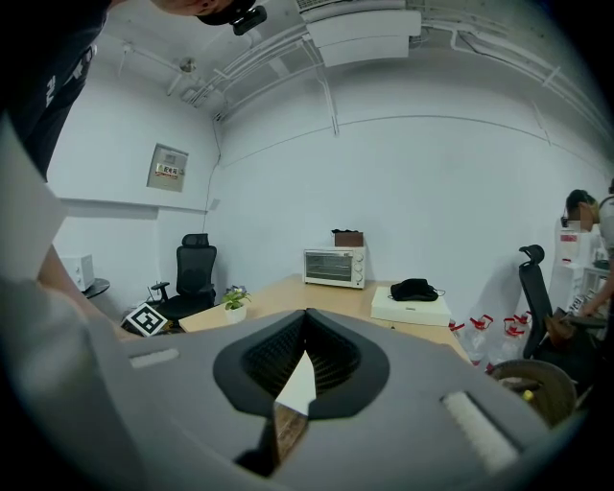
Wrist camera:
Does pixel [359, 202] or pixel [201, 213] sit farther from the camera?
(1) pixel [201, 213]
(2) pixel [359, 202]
(1) pixel [201, 213]
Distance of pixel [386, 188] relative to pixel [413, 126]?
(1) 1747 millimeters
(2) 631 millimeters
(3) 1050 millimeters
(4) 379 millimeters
(2) 631 millimeters
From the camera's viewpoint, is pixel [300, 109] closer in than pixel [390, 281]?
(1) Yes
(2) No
(2) No
